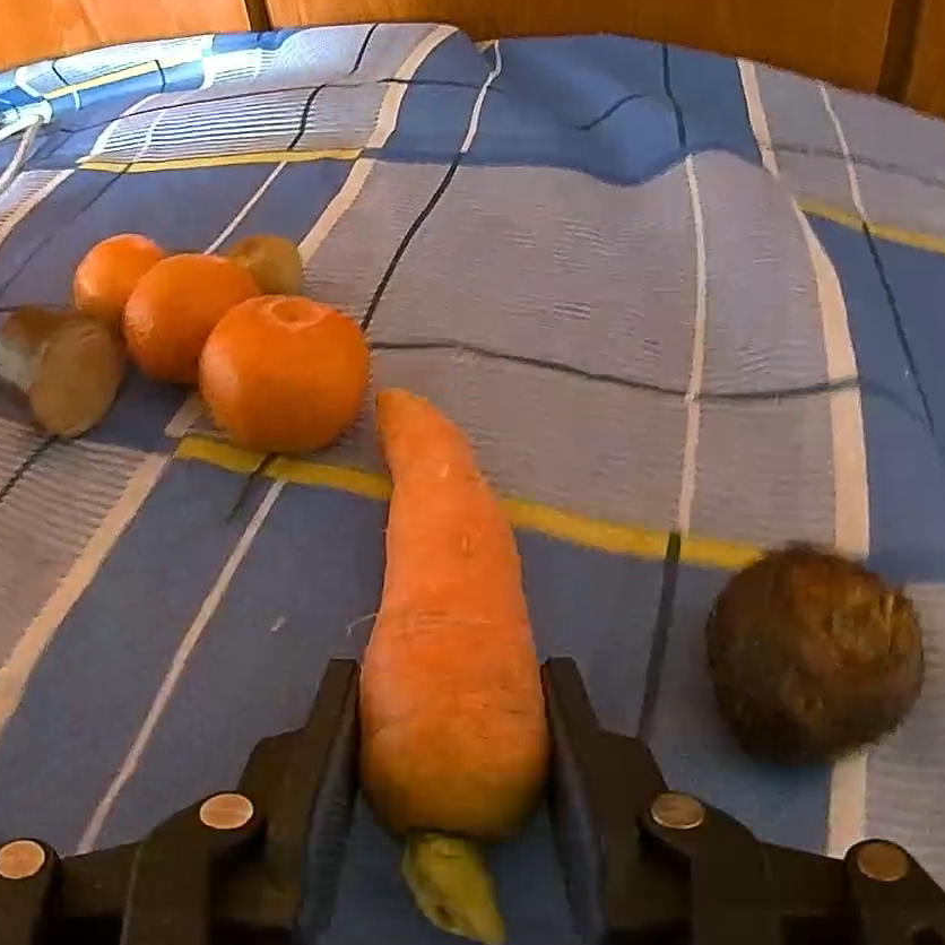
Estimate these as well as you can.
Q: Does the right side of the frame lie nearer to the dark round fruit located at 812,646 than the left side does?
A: Yes
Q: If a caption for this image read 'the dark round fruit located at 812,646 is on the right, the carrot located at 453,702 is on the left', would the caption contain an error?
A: No
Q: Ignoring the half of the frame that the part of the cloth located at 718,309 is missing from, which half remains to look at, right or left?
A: Right
